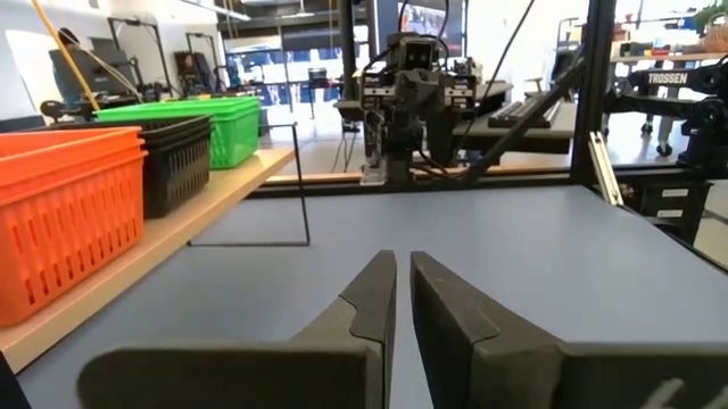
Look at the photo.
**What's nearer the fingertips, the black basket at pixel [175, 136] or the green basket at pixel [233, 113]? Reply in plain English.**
When the black basket at pixel [175, 136] and the green basket at pixel [233, 113] are compared by distance to the fingertips, the closer is the black basket.

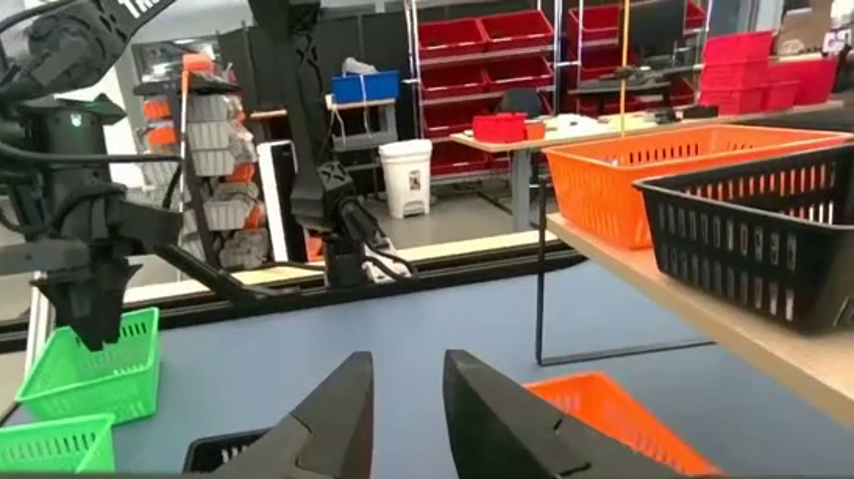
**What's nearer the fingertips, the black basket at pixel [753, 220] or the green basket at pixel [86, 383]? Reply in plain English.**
When the black basket at pixel [753, 220] and the green basket at pixel [86, 383] are compared by distance to the fingertips, the closer is the black basket.

